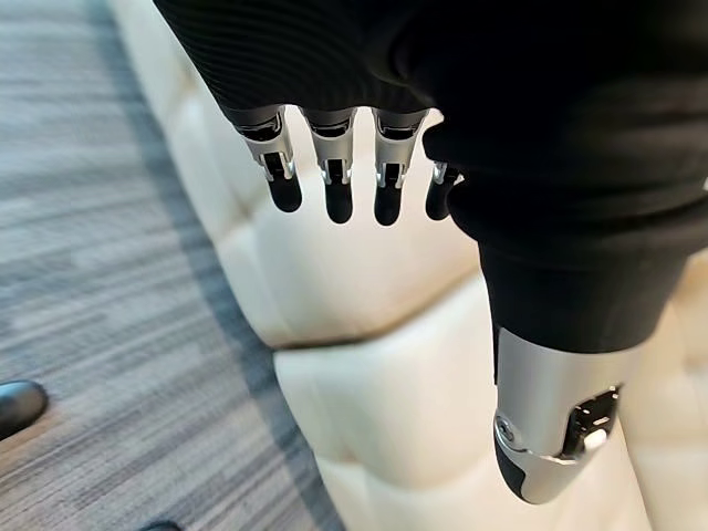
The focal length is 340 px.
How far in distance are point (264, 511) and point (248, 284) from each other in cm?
42.9

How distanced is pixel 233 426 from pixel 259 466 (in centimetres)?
8.9

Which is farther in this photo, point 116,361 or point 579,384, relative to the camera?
point 116,361

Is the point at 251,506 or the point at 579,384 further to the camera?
the point at 251,506

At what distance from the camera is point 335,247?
358mm

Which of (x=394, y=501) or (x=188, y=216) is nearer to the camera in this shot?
(x=394, y=501)

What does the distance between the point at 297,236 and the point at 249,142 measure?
229 mm

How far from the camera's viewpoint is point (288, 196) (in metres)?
0.176

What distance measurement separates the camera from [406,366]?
38.6cm

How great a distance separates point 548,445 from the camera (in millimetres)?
73

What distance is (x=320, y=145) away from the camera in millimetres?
146

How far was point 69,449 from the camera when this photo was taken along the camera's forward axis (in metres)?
0.480

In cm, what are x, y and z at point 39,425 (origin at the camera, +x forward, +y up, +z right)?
(46.6, -19.2, -43.8)

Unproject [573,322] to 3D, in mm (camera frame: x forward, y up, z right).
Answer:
(53, -6, 33)

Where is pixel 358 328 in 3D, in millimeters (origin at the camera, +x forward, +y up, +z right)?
(372, -47, -1)

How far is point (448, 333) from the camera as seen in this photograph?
0.422m

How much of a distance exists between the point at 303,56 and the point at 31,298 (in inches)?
24.34

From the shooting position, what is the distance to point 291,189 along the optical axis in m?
0.171

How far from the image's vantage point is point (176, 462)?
55.4 cm

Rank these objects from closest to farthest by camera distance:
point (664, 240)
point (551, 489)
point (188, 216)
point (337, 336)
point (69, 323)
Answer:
point (664, 240), point (551, 489), point (337, 336), point (69, 323), point (188, 216)

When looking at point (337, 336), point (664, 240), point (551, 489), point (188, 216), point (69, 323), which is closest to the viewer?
point (664, 240)

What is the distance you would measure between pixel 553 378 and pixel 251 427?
661mm

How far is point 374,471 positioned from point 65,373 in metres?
0.457
